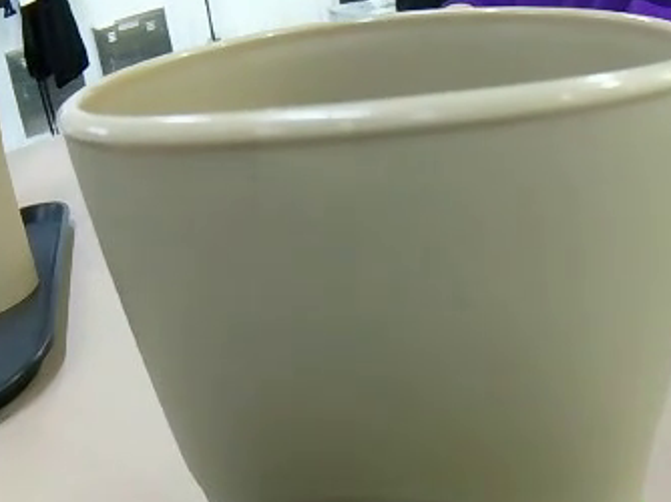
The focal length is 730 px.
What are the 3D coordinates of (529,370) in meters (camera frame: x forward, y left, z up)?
(0.064, -0.018, -0.011)

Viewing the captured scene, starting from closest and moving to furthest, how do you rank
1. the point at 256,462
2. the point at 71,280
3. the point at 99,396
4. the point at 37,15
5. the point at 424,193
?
the point at 424,193, the point at 256,462, the point at 99,396, the point at 71,280, the point at 37,15

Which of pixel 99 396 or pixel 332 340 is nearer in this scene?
pixel 332 340

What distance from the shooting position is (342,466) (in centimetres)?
7.2

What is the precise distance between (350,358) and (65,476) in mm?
266

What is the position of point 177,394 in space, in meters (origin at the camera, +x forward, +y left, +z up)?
(0.078, 0.018, -0.015)

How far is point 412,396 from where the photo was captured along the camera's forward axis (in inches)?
2.58

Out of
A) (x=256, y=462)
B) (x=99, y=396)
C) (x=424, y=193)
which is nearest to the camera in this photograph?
(x=424, y=193)

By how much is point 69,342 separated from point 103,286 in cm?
7.0

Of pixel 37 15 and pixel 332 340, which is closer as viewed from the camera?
pixel 332 340

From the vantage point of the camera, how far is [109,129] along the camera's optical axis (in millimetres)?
62

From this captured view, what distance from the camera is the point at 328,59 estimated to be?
0.119m

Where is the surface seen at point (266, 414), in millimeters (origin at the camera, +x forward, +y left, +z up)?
(71, 7, -16)

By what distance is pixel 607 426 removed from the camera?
0.072 m

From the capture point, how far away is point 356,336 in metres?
0.062

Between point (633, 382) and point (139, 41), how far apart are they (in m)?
4.213

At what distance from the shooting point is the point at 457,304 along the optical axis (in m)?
0.060

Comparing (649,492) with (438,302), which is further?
(649,492)

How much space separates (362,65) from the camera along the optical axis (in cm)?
12.0

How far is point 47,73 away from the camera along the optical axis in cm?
353.0

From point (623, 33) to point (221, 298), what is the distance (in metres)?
0.068

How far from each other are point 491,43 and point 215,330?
7.2cm
